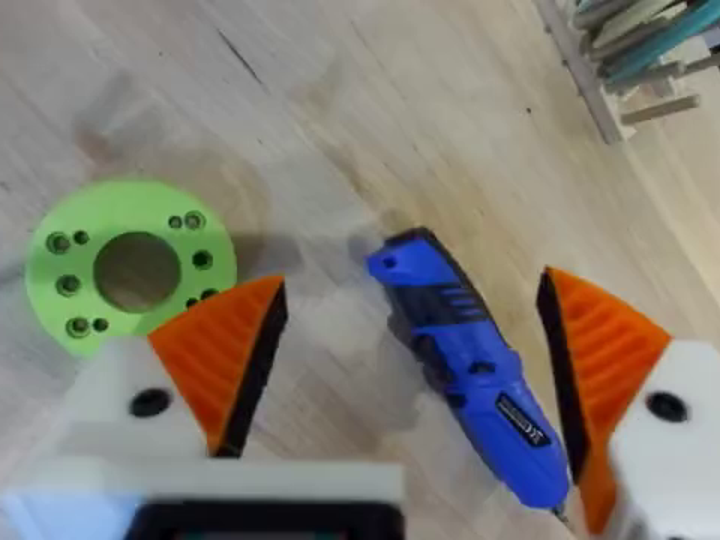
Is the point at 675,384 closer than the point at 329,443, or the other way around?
the point at 675,384

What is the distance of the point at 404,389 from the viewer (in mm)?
339

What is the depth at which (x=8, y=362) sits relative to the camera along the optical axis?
0.260 metres

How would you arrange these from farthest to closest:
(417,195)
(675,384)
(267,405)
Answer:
1. (417,195)
2. (267,405)
3. (675,384)

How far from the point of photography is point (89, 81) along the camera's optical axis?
0.266m

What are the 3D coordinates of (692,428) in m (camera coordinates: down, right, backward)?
(0.032, 0.068, -0.108)

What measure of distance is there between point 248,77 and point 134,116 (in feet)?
0.200

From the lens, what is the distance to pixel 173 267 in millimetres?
279

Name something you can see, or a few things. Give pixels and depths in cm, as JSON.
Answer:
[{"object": "blue screwdriver", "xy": [470, 368], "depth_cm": 30.1}]

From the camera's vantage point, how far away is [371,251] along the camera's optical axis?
0.326 meters

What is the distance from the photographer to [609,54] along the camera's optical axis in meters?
0.351

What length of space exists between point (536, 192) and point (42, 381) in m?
0.307

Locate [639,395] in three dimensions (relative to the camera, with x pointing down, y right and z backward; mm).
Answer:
(28, 62, -118)

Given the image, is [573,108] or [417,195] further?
[573,108]

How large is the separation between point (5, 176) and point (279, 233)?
0.416ft

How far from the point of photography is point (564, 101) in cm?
37.8

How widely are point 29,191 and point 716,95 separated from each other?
1.625ft

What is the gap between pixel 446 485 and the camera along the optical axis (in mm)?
353
